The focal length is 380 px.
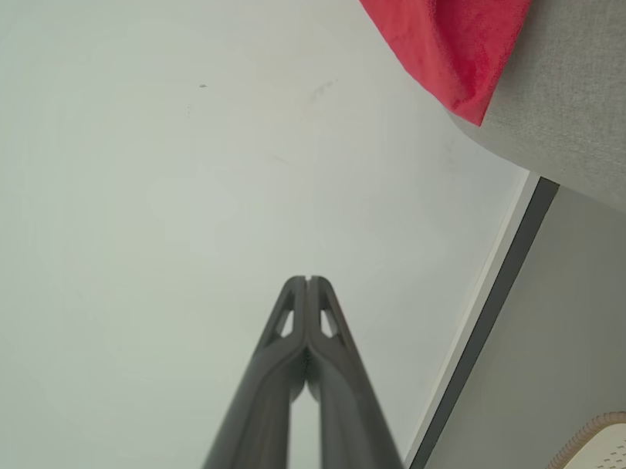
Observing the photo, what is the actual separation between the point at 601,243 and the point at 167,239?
26.59 inches

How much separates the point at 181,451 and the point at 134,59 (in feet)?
2.633

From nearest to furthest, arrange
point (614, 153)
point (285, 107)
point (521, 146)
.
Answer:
point (614, 153) < point (521, 146) < point (285, 107)

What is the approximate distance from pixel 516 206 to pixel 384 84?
0.310 metres

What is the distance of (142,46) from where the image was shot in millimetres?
511

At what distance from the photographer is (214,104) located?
1.798 ft

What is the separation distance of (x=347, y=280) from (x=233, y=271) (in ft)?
0.671

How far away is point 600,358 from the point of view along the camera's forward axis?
51.4 centimetres

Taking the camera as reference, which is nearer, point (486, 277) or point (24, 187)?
point (24, 187)

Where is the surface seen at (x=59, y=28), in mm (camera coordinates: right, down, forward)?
(-330, -269, 493)

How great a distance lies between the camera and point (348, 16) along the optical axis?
0.518 meters

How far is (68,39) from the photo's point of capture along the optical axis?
0.499 m

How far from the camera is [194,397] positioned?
30.03 inches

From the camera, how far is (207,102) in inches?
21.49

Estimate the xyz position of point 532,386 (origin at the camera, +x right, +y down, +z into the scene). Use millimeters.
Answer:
(386, 268, 631)

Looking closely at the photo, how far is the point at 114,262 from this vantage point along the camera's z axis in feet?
2.063

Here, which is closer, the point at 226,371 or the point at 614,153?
the point at 614,153

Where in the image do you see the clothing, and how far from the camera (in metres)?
[444,18], 0.235 metres
